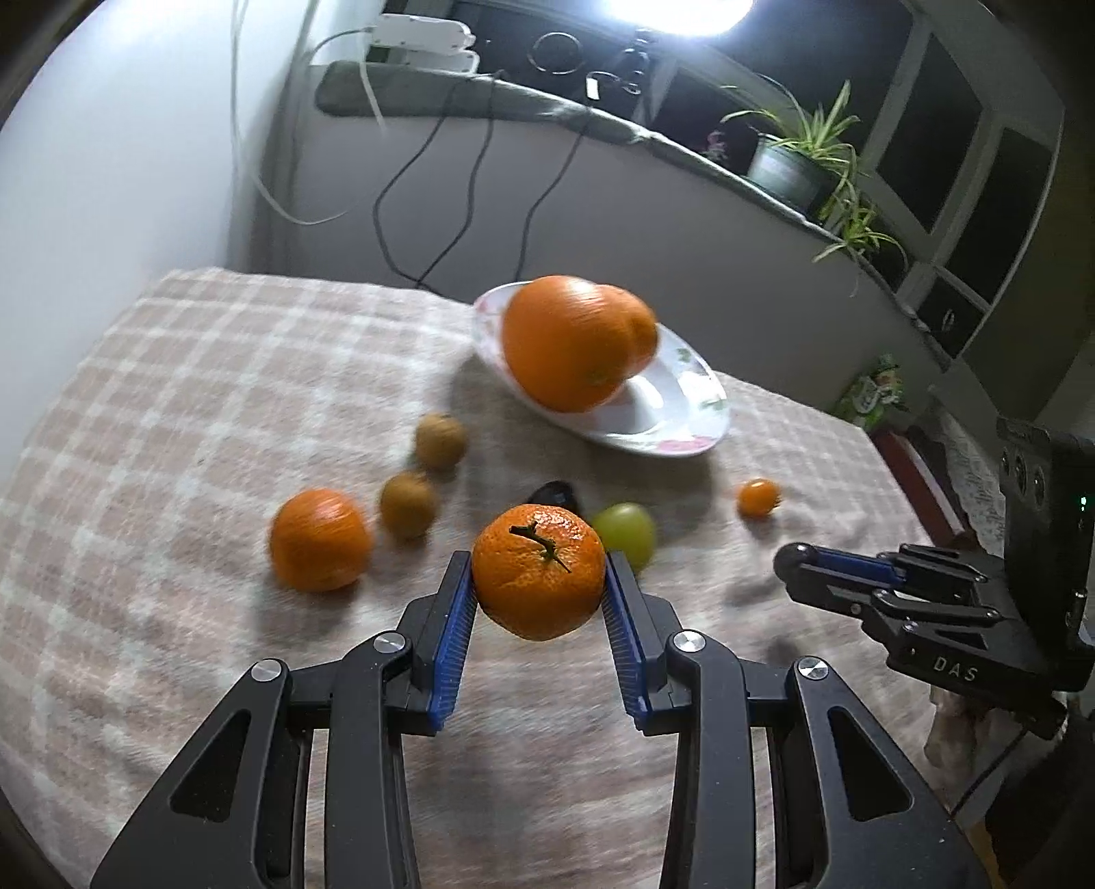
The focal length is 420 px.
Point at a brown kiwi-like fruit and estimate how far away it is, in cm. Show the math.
Pixel: (408, 501)
Endpoints: (408, 472), (408, 539)
Apparent size = 539 - 472 = 67 px
Physical size ≈ 2.7 cm
Distance from the camera = focal length * physical size / apparent size = 420 * 2.7 / 67 = 16.9 cm
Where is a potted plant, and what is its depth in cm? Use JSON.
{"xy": [804, 165], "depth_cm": 46.5}
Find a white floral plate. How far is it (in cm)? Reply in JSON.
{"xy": [675, 409], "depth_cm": 27.4}
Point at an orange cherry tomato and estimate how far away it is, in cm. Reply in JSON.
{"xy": [758, 495], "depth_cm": 23.8}
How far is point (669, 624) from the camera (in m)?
0.088
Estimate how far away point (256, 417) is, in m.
0.176
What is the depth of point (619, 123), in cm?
40.4
